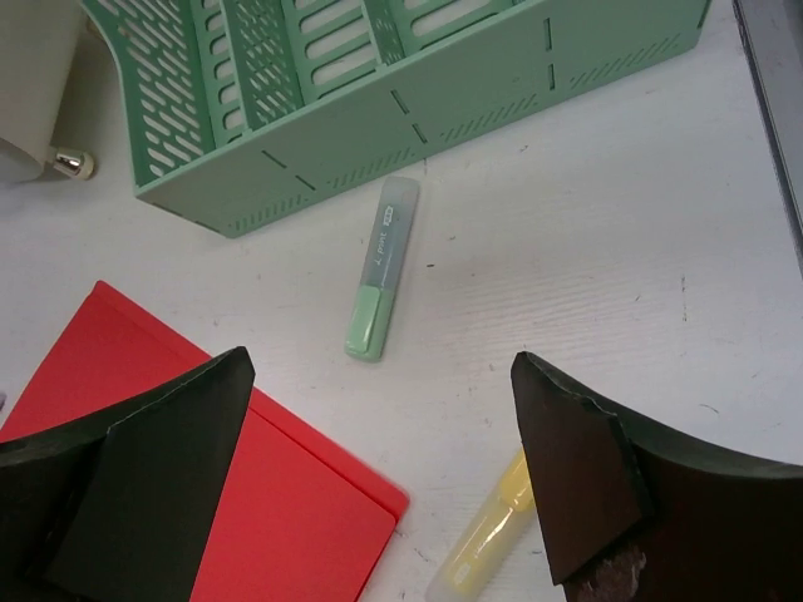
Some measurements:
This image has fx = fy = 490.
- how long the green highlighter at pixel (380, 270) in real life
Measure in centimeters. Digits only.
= 11.6
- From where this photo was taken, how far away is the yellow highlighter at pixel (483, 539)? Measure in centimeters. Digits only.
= 26.4
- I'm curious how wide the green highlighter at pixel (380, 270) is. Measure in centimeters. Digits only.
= 2.3
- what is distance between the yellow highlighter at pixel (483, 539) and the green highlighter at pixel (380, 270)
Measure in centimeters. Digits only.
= 16.4
